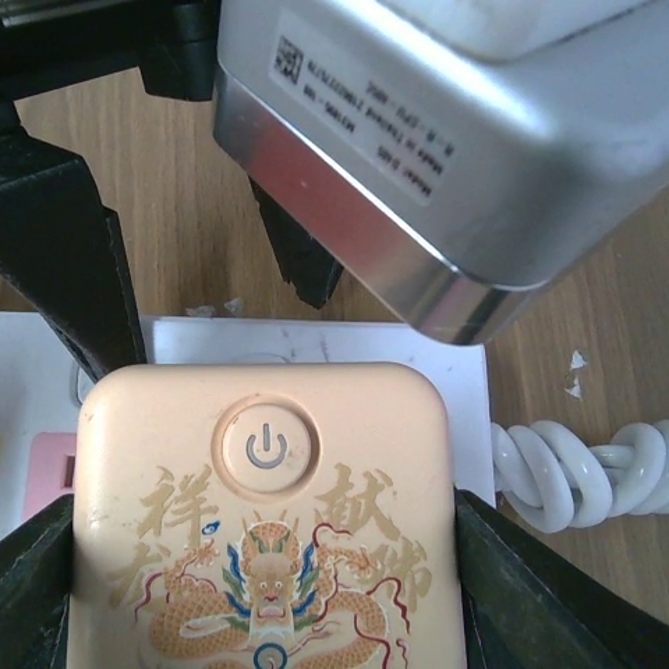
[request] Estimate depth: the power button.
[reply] Around 7.8 centimeters.
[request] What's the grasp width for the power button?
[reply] Around 1.3 centimeters.
